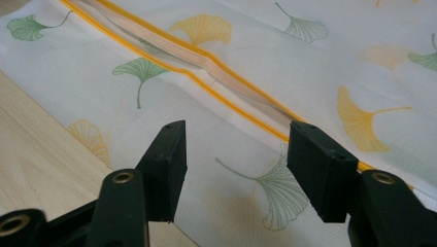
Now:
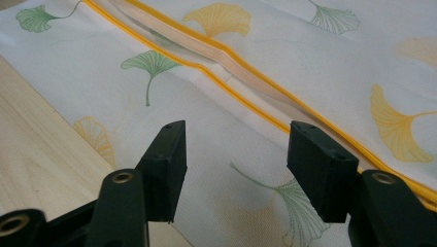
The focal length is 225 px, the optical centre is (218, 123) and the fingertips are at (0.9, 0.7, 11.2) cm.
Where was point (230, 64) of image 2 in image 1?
[214, 70]
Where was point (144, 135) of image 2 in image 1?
[137, 135]
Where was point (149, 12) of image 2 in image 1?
[138, 22]
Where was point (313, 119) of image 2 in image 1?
[288, 117]
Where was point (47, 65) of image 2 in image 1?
[41, 72]
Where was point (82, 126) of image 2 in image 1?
[77, 128]
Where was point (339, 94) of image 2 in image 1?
[310, 94]
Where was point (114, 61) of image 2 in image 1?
[106, 67]
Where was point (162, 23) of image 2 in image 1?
[150, 32]
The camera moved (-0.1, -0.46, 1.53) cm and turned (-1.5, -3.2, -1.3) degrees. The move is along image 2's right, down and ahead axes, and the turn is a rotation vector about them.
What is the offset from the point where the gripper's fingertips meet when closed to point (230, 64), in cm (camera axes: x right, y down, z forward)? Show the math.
Same point in image 1: (214, 70)
Lens distortion: small
With the camera's turn undone = (214, 70) rotated by (1.5, 3.2, 1.3) degrees = (228, 64)
Shift in x = 228 − 230 = -2 px, too small to triangulate
Depth by eye ≈ 16.7 cm
Right of the camera = (x − centre x) × depth ÷ focal length = (230 − 218) × 16.7 ÷ 225 = 0.9 cm
Down from the camera = (y − centre y) × depth ÷ focal length = (64 − 123) × 16.7 ÷ 225 = -4.4 cm
Offset = (right, down, depth) − fingertips = (0.9, -4.4, 16.7) − (0.9, 0.7, 11.2) = (0.0, -5.1, 5.5) cm
Is that point where the fingertips would close? no
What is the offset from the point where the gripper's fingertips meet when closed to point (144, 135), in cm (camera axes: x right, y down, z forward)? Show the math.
Same point in image 1: (137, 135)
Lens distortion: small
With the camera's turn undone = (137, 135) rotated by (1.5, 3.2, 1.3) degrees = (151, 127)
Shift in y = 127 − 135 = -8 px, too small to triangulate
Depth by eye ≈ 14.3 cm
Right of the camera = (x − centre x) × depth ÷ focal length = (144 − 218) × 14.3 ÷ 225 = -4.7 cm
Down from the camera = (y − centre y) × depth ÷ focal length = (135 − 123) × 14.3 ÷ 225 = 0.8 cm
Offset = (right, down, depth) − fingertips = (-4.7, 0.8, 14.3) − (0.9, 0.7, 11.2) = (-5.6, 0.1, 3.1) cm
Is that point where the fingertips would close? no
